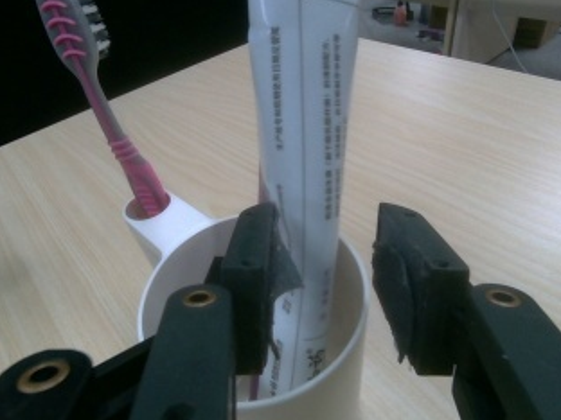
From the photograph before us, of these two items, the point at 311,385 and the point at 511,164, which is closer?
the point at 311,385

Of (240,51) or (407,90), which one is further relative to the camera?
(240,51)

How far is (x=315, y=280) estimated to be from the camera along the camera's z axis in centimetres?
10.1

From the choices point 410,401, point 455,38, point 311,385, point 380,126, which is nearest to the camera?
point 311,385

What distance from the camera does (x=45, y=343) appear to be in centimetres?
24.2

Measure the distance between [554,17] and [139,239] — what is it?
1.71m

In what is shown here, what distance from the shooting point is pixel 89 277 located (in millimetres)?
278

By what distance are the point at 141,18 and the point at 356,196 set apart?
0.43 metres

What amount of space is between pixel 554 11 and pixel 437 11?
2.991 feet

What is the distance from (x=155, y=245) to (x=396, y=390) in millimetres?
136

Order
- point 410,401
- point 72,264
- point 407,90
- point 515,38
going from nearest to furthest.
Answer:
point 410,401 → point 72,264 → point 407,90 → point 515,38

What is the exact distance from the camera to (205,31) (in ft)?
2.00

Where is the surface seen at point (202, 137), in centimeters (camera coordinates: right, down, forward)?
(-7.9, -7.4, 40.0)

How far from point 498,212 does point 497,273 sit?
57 millimetres

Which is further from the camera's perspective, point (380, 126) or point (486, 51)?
point (486, 51)

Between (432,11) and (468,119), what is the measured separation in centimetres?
226.4

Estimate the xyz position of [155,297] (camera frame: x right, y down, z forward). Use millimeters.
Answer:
(-43, 30, 137)

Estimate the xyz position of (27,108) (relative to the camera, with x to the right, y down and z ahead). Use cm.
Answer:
(-31.9, -12.8, 49.8)

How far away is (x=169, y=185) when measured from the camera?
0.35 meters

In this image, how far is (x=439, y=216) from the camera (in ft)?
0.90

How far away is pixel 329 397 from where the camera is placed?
0.360 ft

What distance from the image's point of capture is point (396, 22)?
256.4 cm

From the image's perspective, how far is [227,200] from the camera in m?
0.32
